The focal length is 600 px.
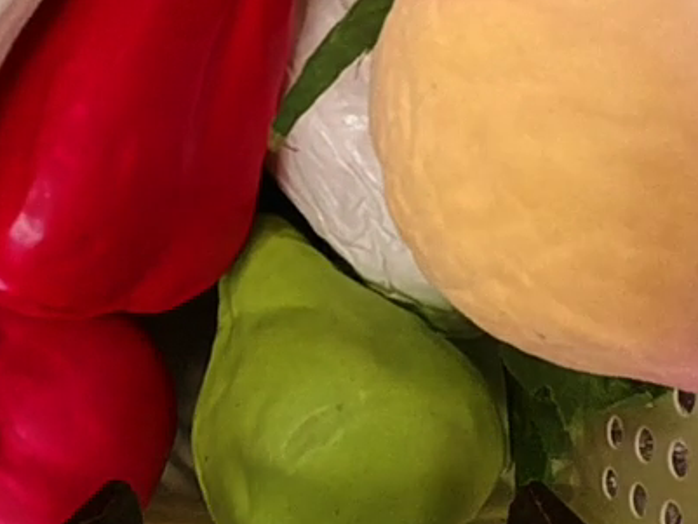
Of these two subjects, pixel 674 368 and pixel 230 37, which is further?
pixel 230 37

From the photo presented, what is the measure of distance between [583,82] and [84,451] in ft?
0.348

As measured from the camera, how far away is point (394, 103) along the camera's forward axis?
0.072 metres

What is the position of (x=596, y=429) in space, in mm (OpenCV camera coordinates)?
(67, 46, 150)

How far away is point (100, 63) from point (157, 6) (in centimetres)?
1.3

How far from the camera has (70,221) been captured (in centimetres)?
9.0

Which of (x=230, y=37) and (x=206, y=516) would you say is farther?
(x=206, y=516)

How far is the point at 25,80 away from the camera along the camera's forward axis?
0.276 ft

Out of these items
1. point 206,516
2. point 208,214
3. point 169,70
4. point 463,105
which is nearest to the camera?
point 463,105

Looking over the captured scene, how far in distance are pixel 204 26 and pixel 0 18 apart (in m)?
0.035

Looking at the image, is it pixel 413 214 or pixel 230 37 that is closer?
pixel 413 214

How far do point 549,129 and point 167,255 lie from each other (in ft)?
0.257

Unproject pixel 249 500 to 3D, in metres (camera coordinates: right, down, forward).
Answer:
(-0.018, 0.044, 0.103)

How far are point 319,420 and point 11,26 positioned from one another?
80mm

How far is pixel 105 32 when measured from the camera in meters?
0.082

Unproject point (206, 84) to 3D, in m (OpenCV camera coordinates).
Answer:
(-0.025, -0.031, 0.099)

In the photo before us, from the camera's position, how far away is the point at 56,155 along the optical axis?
0.280 ft

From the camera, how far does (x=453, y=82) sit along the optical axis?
6.3cm

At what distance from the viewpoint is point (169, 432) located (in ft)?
0.419

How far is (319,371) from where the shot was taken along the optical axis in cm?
10.6

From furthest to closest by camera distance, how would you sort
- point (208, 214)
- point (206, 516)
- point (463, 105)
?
point (206, 516) → point (208, 214) → point (463, 105)

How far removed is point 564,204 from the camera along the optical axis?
0.193ft

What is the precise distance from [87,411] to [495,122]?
0.092 meters
